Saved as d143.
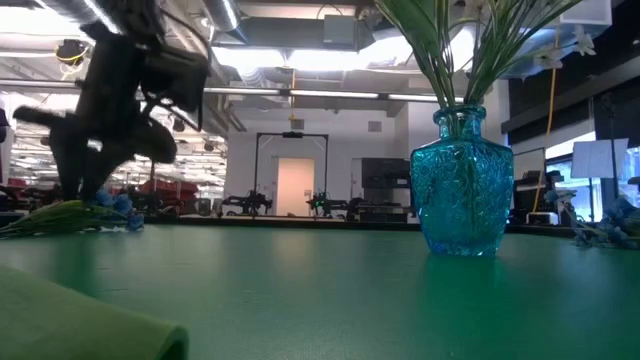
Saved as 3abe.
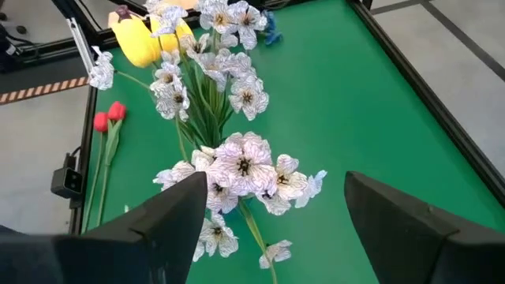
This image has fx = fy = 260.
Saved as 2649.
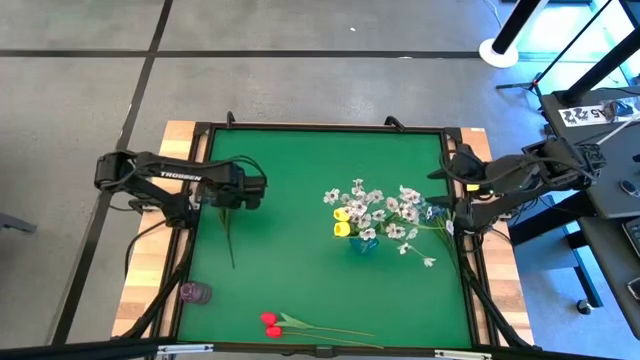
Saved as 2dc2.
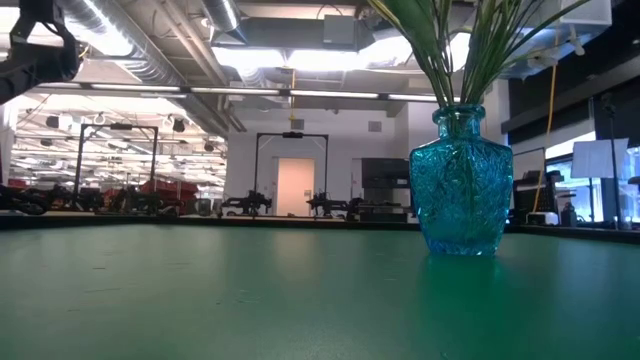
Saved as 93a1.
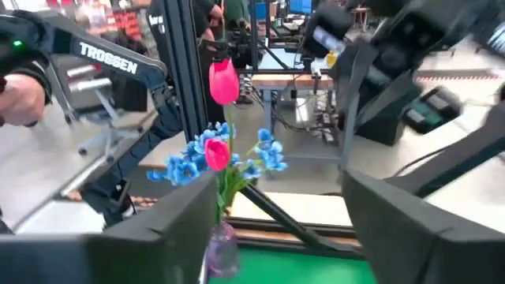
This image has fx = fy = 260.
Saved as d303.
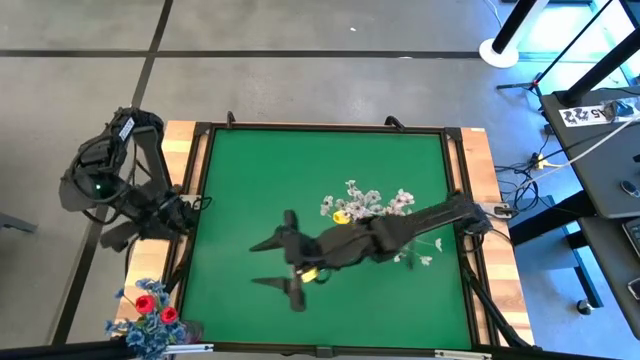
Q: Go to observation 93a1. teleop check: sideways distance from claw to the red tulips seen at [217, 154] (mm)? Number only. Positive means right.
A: -54
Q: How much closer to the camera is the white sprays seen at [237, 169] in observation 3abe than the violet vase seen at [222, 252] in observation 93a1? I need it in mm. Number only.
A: 320
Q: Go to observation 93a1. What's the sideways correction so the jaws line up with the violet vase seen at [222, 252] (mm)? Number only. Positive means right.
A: -65
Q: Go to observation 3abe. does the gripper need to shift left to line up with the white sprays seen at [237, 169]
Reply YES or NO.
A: YES.
